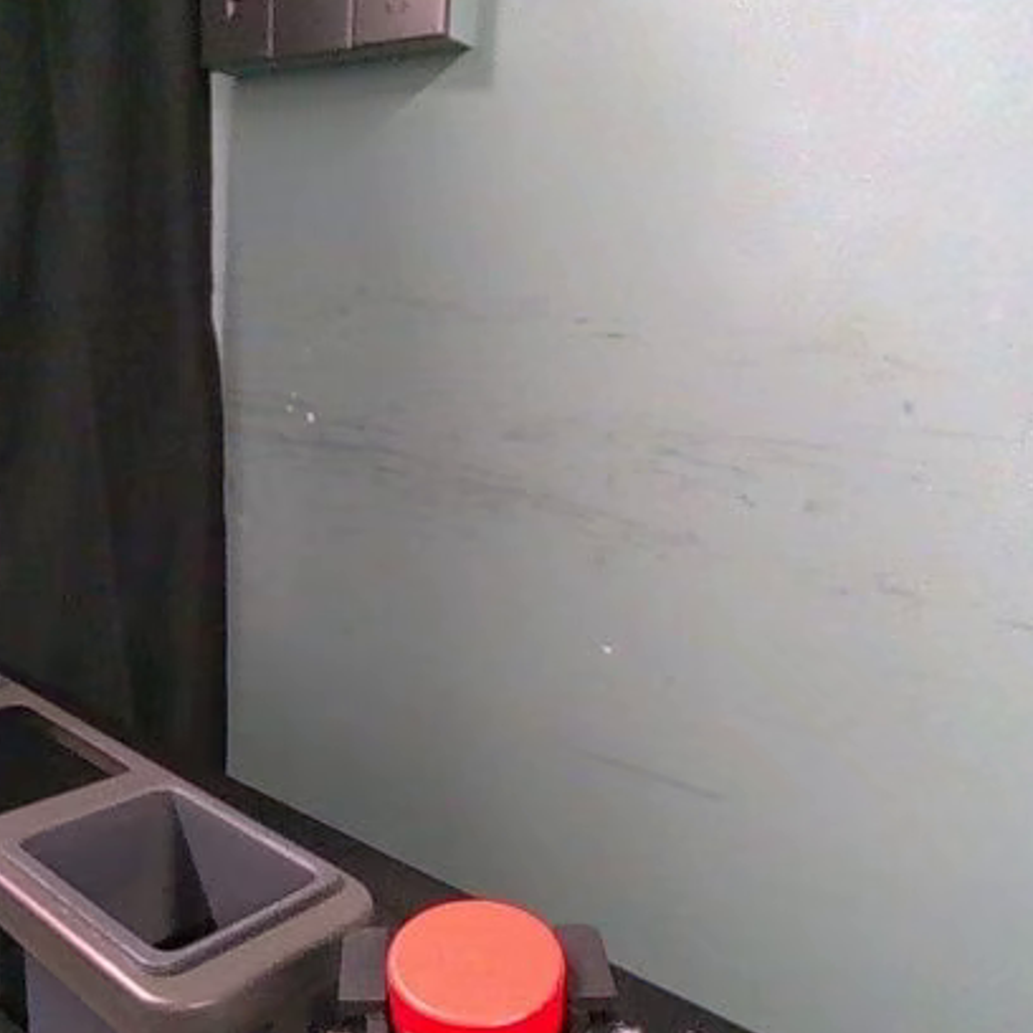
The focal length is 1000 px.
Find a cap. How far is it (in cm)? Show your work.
Position in the image: (474, 968)
Opposite edges: (391, 1015), (563, 1015)
Apparent size = 563 − 391 = 172 px
Real size ≈ 2.3 cm
Distance = focal length × real size ÷ apparent size = 1000 × 2.3 ÷ 172 = 13.4 cm
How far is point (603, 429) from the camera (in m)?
0.741
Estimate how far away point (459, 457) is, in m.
0.828
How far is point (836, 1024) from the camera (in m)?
0.736
